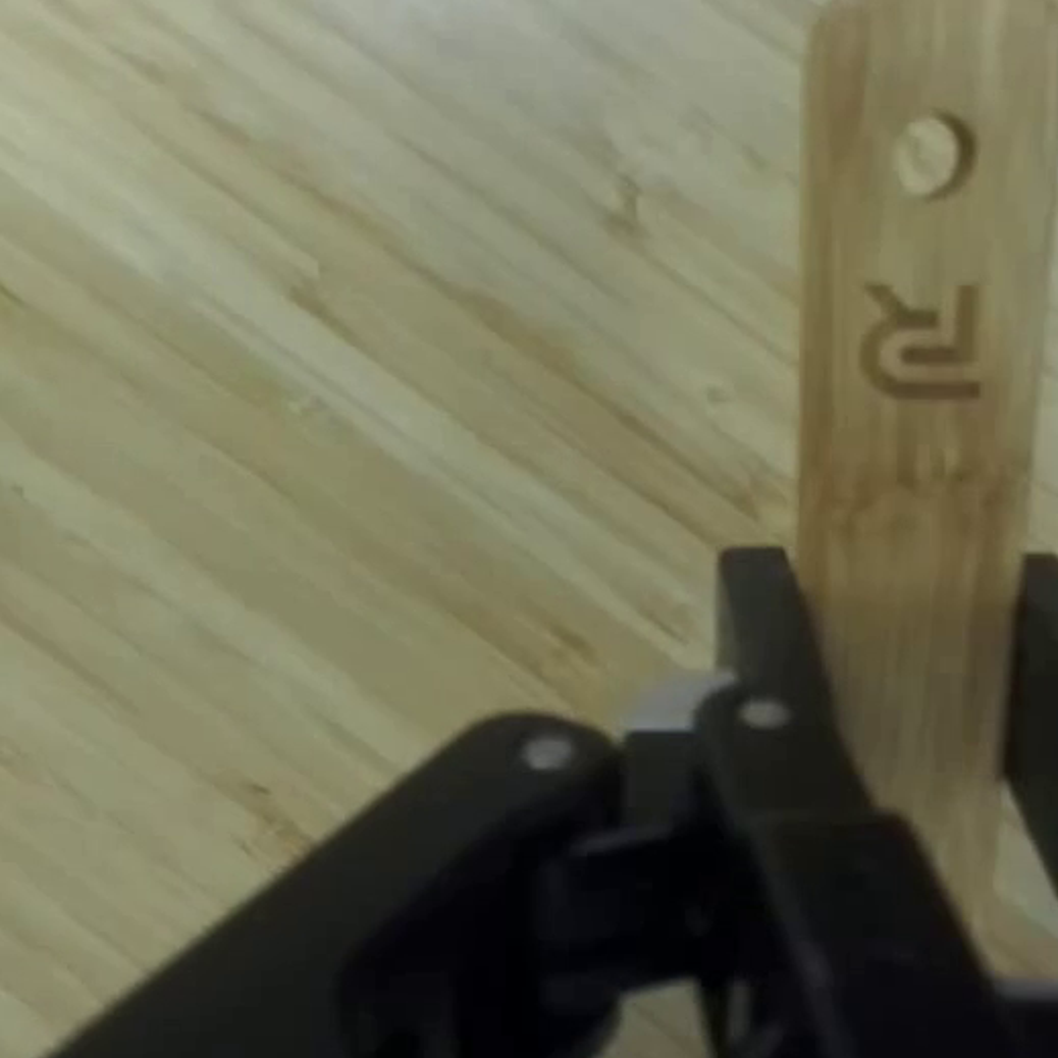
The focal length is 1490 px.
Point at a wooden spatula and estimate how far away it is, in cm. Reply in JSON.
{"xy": [930, 162], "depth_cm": 14.4}
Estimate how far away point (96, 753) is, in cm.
22.1
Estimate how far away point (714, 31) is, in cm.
20.7
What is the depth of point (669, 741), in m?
0.131
